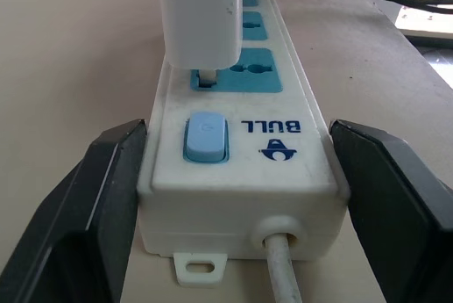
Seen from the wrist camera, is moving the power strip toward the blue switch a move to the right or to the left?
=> Left
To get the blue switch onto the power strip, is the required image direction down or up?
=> Down
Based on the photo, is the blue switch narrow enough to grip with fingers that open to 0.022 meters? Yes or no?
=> Yes
